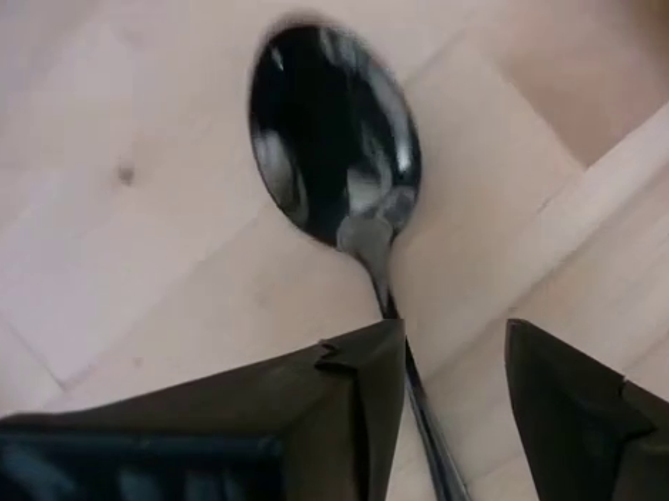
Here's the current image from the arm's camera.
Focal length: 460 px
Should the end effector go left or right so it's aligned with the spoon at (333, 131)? Pretty sure it's left.
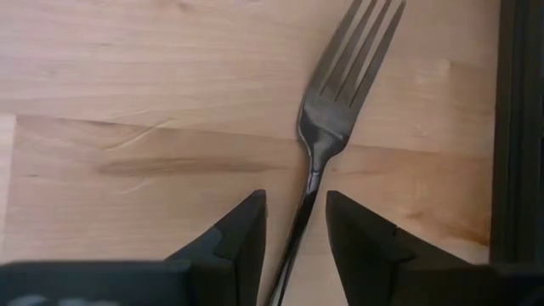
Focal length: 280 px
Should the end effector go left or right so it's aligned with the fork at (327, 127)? Pretty sure it's right.
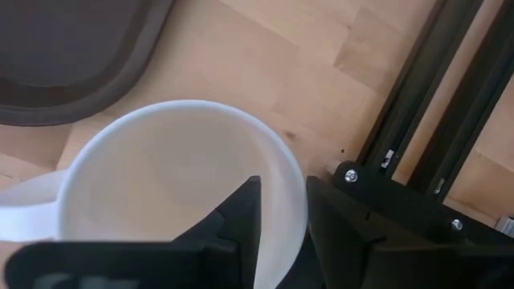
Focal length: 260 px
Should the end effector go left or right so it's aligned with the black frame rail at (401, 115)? Pretty sure it's right.
